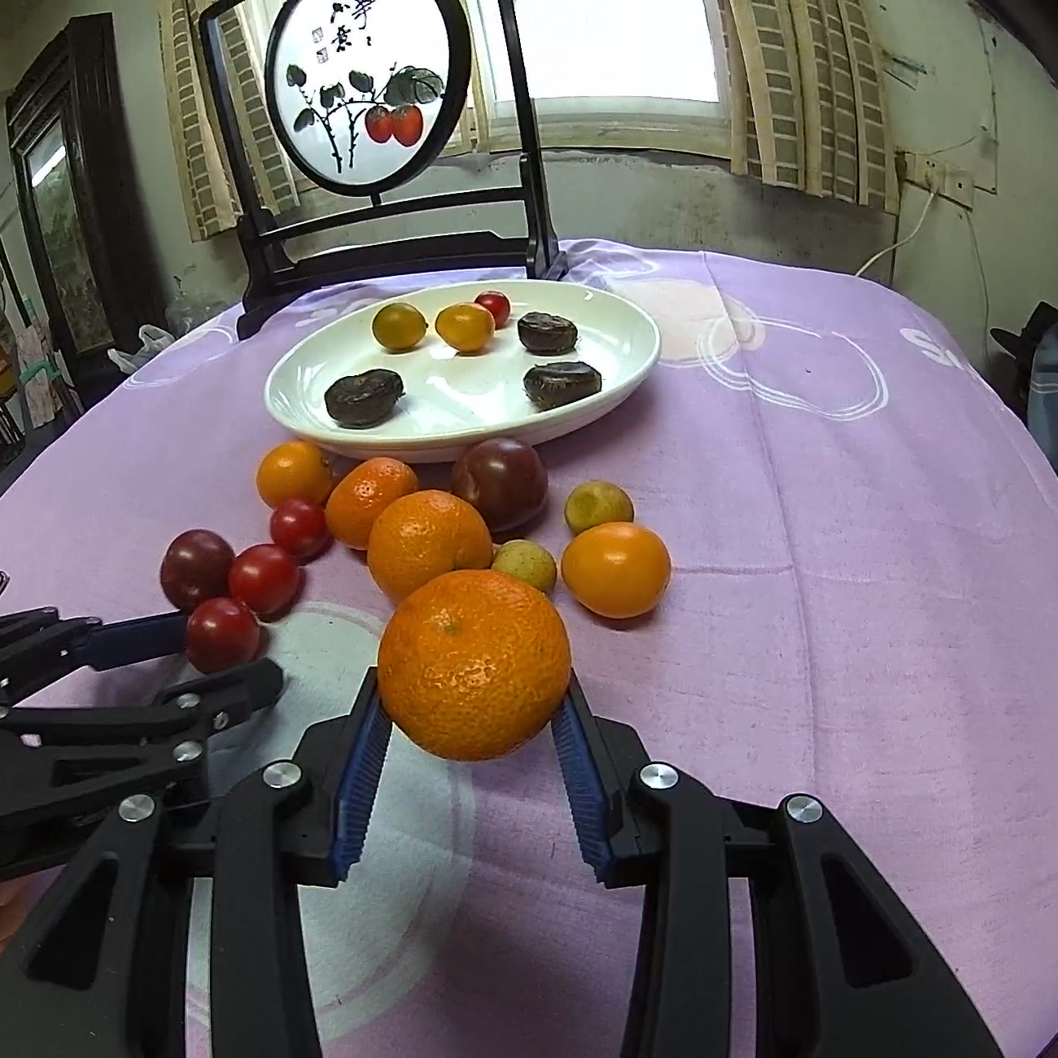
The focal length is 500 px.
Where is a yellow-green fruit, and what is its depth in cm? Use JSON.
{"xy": [521, 560], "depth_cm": 18.0}
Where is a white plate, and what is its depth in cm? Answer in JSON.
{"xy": [458, 402], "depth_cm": 29.4}
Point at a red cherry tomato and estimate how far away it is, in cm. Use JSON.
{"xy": [223, 633], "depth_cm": 17.4}
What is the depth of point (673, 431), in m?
0.25
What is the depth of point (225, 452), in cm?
31.1
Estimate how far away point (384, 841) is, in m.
0.14
